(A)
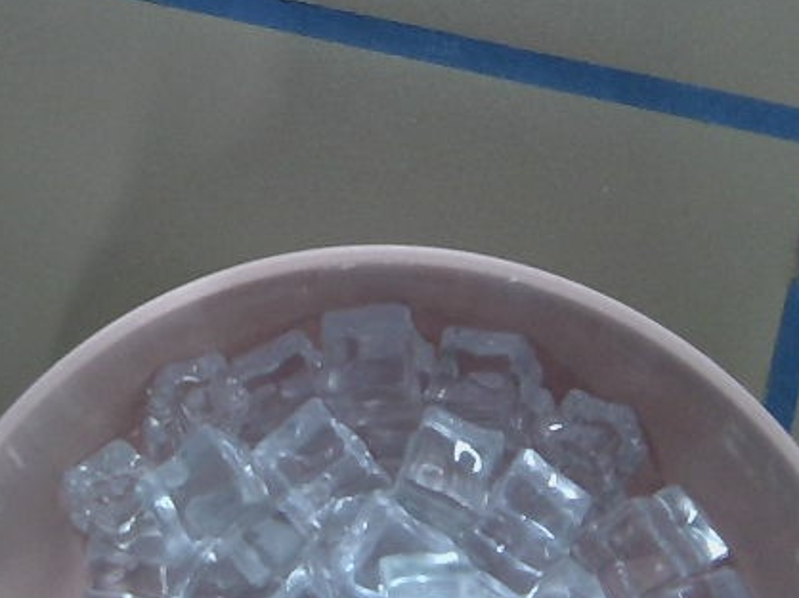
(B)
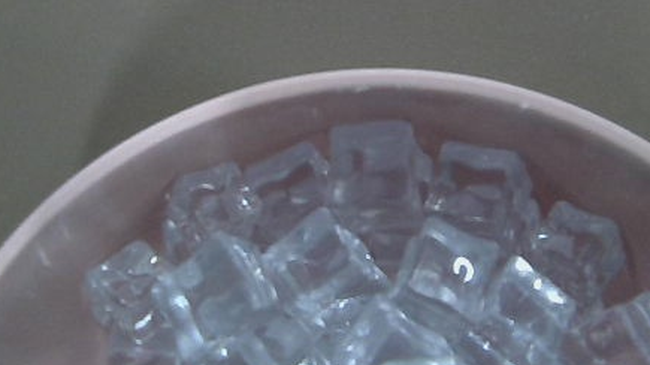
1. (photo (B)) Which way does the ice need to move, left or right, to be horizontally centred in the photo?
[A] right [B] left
B
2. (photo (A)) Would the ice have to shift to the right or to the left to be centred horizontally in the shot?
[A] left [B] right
A
